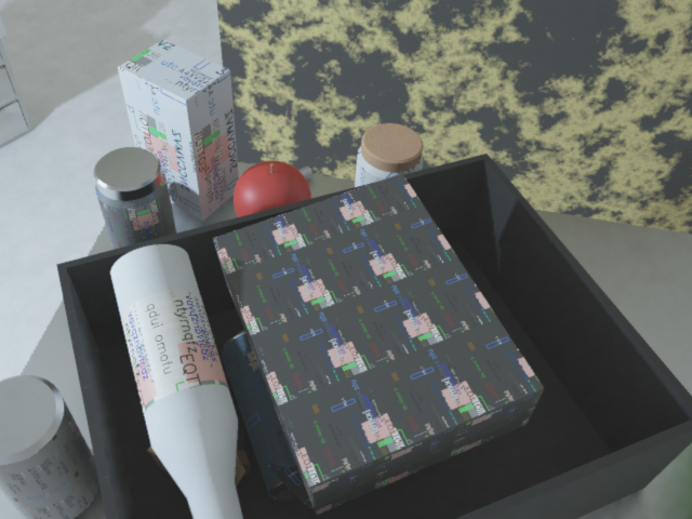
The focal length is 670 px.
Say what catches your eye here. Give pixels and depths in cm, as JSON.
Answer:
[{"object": "can", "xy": [30, 448], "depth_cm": 42.4}, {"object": "jar", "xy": [133, 196], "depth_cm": 54.8}, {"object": "box", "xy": [372, 340], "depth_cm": 47.3}]

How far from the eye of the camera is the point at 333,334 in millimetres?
476

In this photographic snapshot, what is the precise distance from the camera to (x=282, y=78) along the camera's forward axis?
1.09m

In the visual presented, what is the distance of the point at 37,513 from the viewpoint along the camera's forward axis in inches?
19.02

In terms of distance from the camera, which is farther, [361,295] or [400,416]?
[361,295]

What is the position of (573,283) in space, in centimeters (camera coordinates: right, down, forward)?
(18.9, 2.0, 56.5)

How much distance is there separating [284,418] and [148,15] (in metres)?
2.34

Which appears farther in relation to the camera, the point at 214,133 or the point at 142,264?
the point at 214,133

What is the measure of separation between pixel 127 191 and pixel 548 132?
2.476 ft

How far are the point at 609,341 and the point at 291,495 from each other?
28.0cm

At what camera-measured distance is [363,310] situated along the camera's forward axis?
487mm

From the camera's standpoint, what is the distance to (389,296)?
49.4 centimetres

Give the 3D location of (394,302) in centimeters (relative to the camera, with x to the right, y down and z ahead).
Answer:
(3.5, 3.1, 49.1)

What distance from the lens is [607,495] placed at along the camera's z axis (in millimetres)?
522

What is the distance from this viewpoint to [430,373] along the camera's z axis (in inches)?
17.99

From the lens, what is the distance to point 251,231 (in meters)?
0.53

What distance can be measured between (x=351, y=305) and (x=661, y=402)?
0.24m

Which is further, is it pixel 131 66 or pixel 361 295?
pixel 131 66
